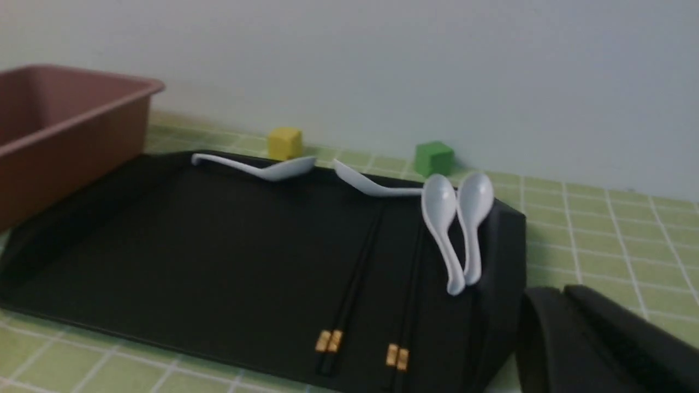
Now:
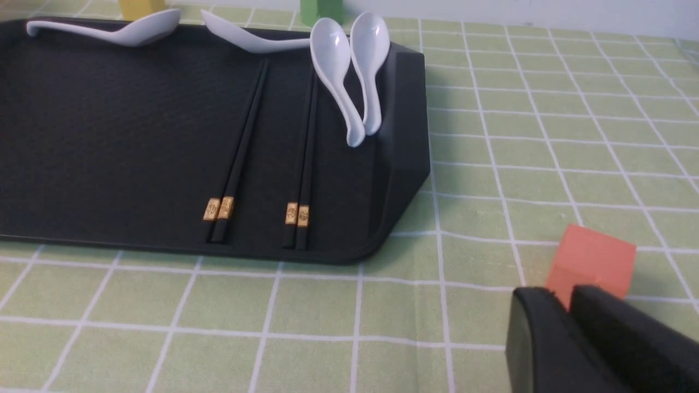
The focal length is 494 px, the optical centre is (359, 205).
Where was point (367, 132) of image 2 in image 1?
[467, 282]
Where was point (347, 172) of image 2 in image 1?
[446, 320]
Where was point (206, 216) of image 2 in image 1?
[318, 347]
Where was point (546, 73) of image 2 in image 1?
[647, 242]
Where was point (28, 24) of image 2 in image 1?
[194, 155]
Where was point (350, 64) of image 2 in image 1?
[455, 216]
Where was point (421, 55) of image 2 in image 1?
[523, 216]
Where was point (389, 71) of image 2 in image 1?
[491, 228]
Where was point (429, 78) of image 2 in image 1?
[529, 236]
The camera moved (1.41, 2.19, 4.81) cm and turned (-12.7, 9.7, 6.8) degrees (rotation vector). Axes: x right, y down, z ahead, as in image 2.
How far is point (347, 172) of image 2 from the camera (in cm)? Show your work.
Match in image 1: (446, 320)
Lens distortion: small
With the camera's turn undone = (446, 320) rotated by (12.7, -9.7, -6.8) degrees = (366, 202)
Shift in y = 202 - 172 = 30 px
Pixels from centre = 202 - 205 = -3 px
Depth = (focal length * move down - pixels from centre * move ahead) / shift = (494 * 2.19 - (-3) * 4.81) / 30 = (1081.86 - (-14.43)) / 30 = 1096.29 / 30 = 36.5 cm
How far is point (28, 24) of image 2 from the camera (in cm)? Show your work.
Match in image 1: (194, 155)
Lens distortion: small
With the camera's turn undone = (194, 155) rotated by (12.7, -9.7, -6.8) degrees = (71, 60)
Shift in x = 71 - 28 = 43 px
Pixels from centre = 71 - 359 = -288 px
Depth = (focal length * move right - pixels from centre * move ahead) / shift = (494 * 1.41 - (-288) * 4.81) / 43 = (696.54 - (-1385.28)) / 43 = 2081.82 / 43 = 48.4 cm
